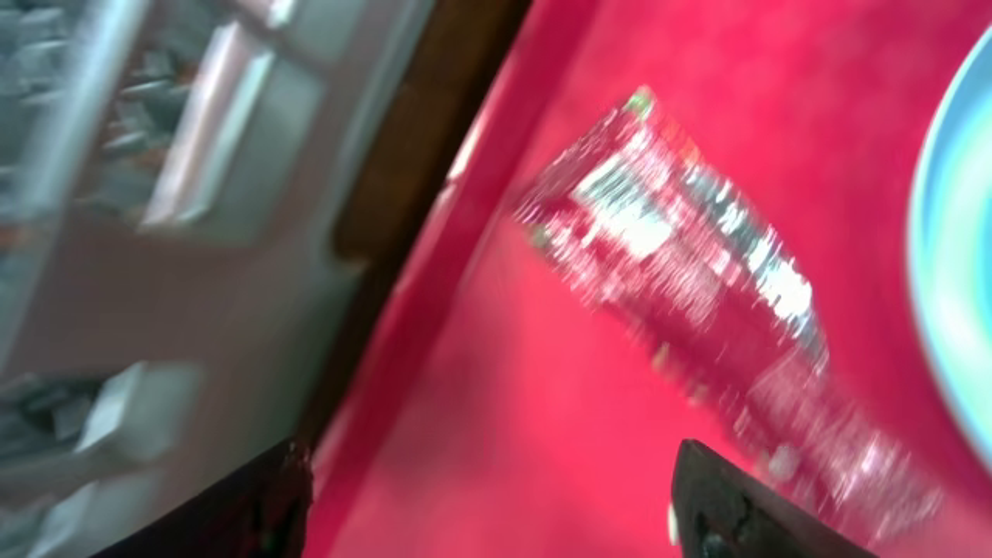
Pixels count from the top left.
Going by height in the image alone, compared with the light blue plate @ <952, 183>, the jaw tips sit lower.
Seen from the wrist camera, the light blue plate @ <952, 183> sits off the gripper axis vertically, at 39 mm up.
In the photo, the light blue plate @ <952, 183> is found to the right of the gripper.
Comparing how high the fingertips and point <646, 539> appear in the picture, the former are higher.
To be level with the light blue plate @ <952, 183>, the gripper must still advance 60 mm.
